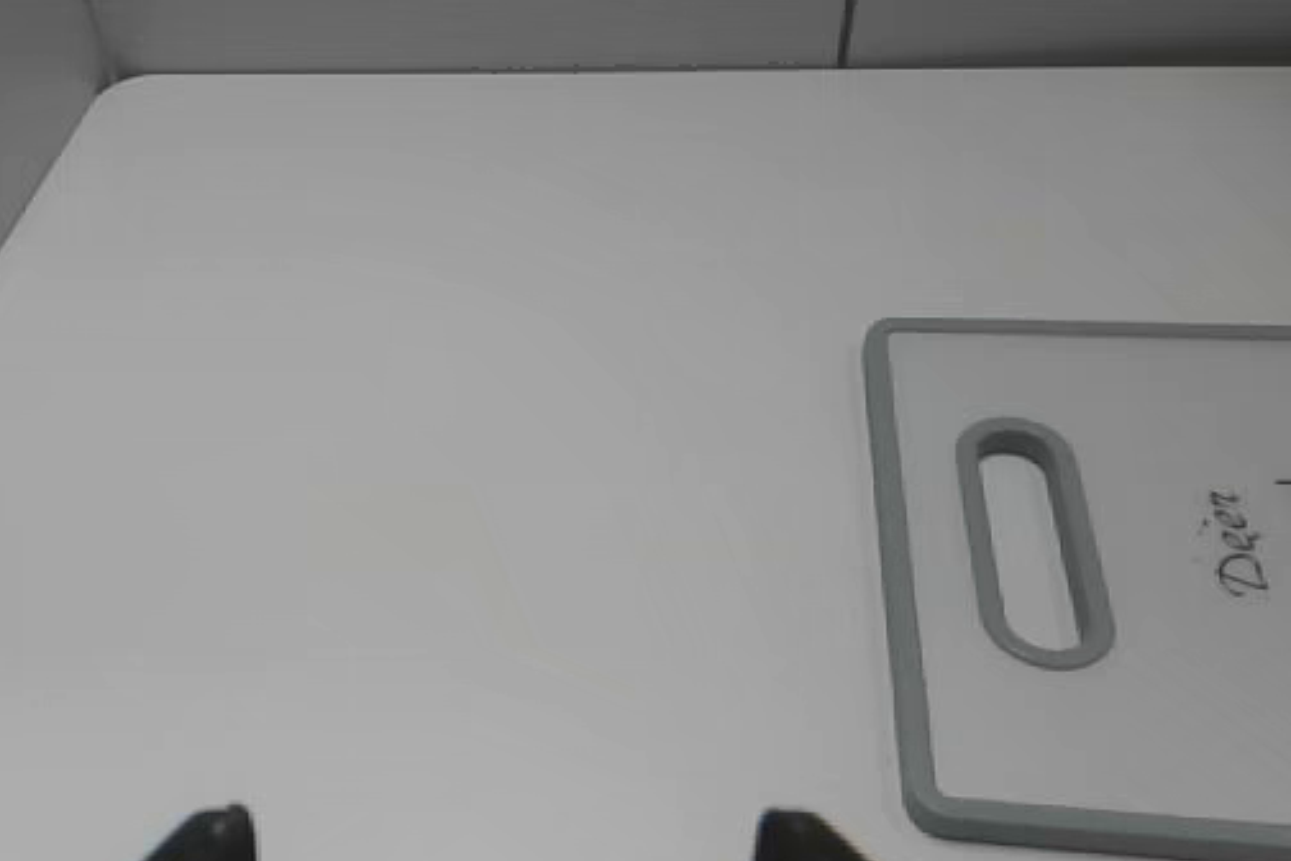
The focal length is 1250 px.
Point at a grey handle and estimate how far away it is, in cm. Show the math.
Location: (1020, 439)
Opposite edges: (971, 557), (1091, 532)
Apparent span = sqrt((1091 - 971)^2 + (557 - 532)^2) = 123 px
Real span ≈ 4.1 cm
Distance = focal length * real span / apparent span = 1250 * 4.1 / 123 = 41.7 cm
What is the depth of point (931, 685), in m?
0.39
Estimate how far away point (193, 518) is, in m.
0.48
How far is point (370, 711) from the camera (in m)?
0.41
